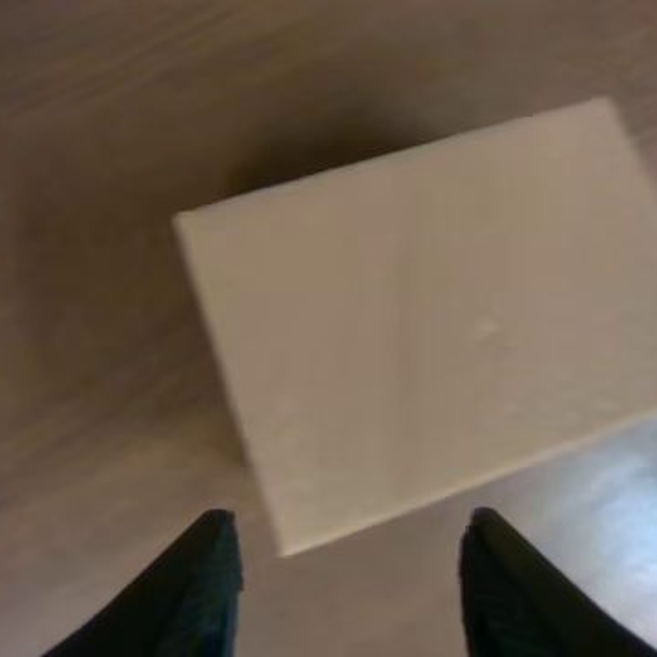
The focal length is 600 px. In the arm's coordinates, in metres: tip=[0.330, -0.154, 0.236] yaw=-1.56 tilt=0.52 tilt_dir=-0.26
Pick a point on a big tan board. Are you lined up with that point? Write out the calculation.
Big tan board: at (457, 312)
Where the gripper would land: (306, 435)
Offset right in the picture ≈ 0.059 m
Offset up in the picture ≈ 0.046 m
Picture right, in the arm's axes = (cos(yaw), sin(yaw)) = (cos(-1.56), sin(-1.56)) = (0.011, -1.000)
Picture up, in the arm's axes = (-sin(yaw), cos(yaw)) = (1.000, 0.011)
Move = offset right · picture right + offset up · picture up = 0.059 · (0.011, -1.000) + 0.046 · (1.000, 0.011) = (0.047, -0.058) m
Target = tip + move = (0.330, -0.154) + (0.047, -0.058) = (0.377, -0.212) m
Distance to move = √(0.047² + (-0.058)²) = 0.075 m
Lined up (within 0.02 m)? 0.075 ≥ 0.02, so no
